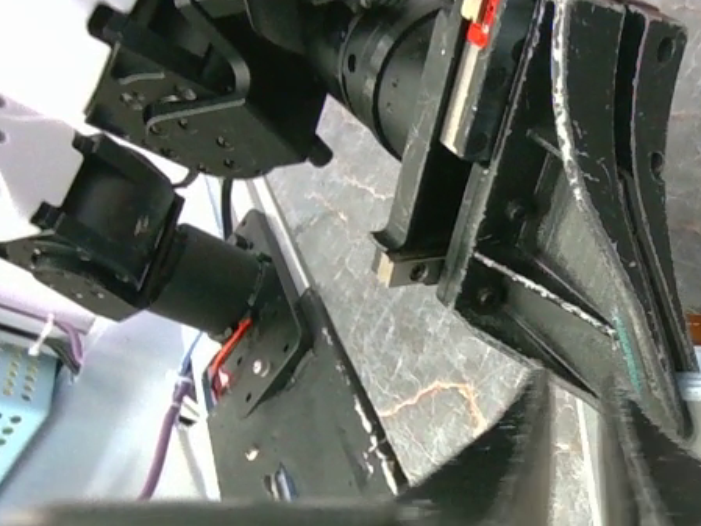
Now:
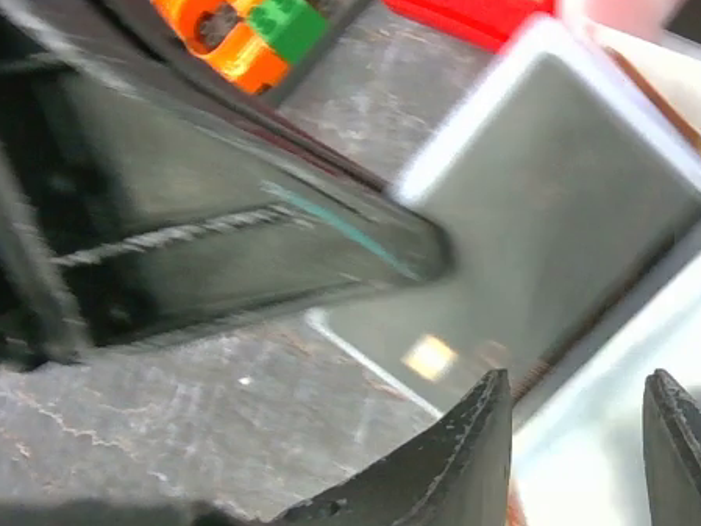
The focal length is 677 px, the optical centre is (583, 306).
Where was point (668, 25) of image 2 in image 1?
out of view
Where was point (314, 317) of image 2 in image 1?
moved
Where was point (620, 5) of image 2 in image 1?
out of view
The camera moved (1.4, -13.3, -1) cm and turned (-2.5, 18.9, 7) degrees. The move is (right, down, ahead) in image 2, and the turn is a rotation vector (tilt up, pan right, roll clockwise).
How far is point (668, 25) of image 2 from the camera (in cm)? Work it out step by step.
Match in image 1: out of view, so can't triangulate
Depth ≈ 29.0 cm
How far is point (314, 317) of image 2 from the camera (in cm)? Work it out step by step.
Match in image 1: it moved, so can't triangulate
Depth ≈ 16.7 cm
